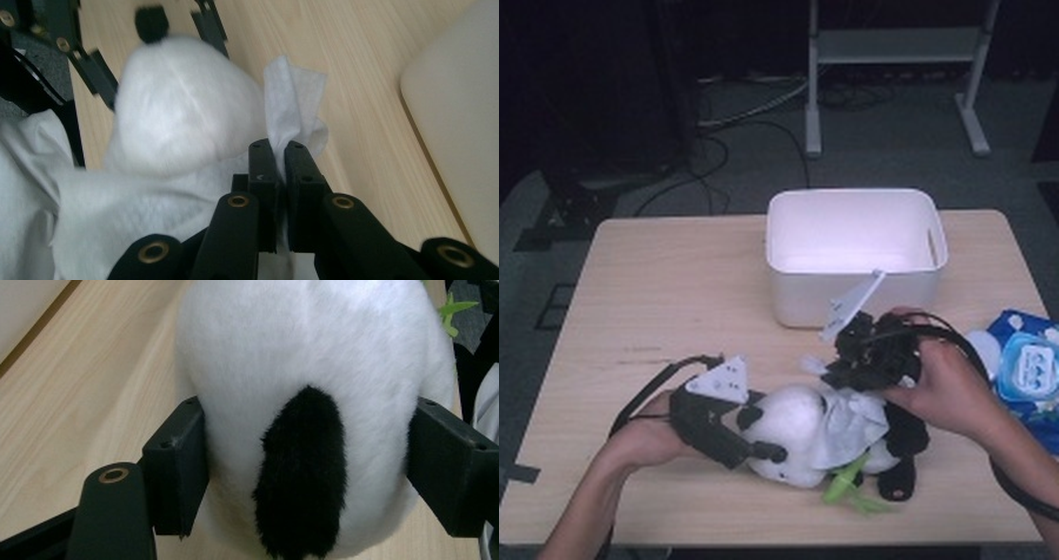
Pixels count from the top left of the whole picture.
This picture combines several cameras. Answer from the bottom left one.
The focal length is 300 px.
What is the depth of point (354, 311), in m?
0.071
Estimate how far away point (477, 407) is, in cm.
32.7
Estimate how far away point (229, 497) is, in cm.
8.7
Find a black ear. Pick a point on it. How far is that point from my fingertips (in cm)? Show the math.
Where the fingertips would meet: pixel (305, 414), depth ≈ 11.4 cm
Black ear: pixel (301, 477), depth ≈ 6.9 cm
Forward = object depth − fingertip depth = 6.9 − 11.4 = -4.5 cm
Right of the fingertips ≈ -0.5 cm
Down from the fingertips ≈ 1.2 cm
Total distance = √(forward² + right² + down²) = √((-4.5)² + (-0.5)² + 1.2²) = 4.7 cm
